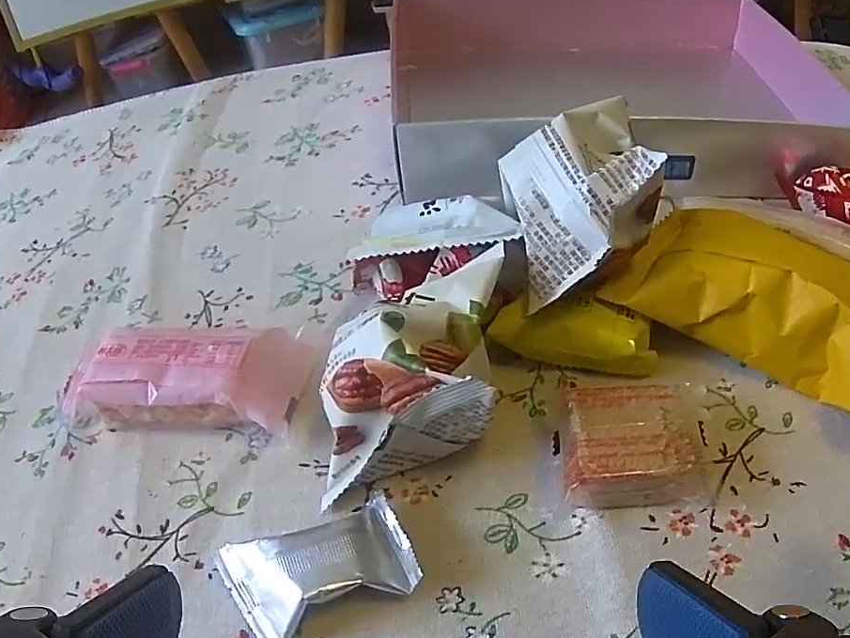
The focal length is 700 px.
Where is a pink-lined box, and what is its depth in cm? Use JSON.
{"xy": [719, 85], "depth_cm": 39.6}
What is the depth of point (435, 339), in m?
0.223
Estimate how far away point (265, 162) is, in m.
0.383
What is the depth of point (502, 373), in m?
0.266
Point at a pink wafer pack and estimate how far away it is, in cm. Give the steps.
Position in the image: (140, 378)
Edge pixels: (188, 426), (190, 328)
Span in the image = √((190 − 188)² + (426 − 328)²) = 98 px
Physical span ≈ 3.8 cm
Distance = focal length × physical span / span in the image = 700 × 3.8 / 98 = 27.1 cm
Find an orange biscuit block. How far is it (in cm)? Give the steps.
Position in the image: (631, 450)
Edge pixels: (629, 386), (634, 506)
Span in the image = √((634 − 629)² + (506 − 386)²) = 120 px
Physical span ≈ 3.9 cm
Distance = focal length × physical span / span in the image = 700 × 3.9 / 120 = 22.8 cm
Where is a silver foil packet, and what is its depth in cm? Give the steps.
Position in the image: (270, 577)
Edge pixels: (239, 606), (401, 528)
Span in the image = √((401 − 239)² + (606 − 528)²) = 180 px
Physical span ≈ 5.8 cm
Distance = focal length × physical span / span in the image = 700 × 5.8 / 180 = 22.6 cm
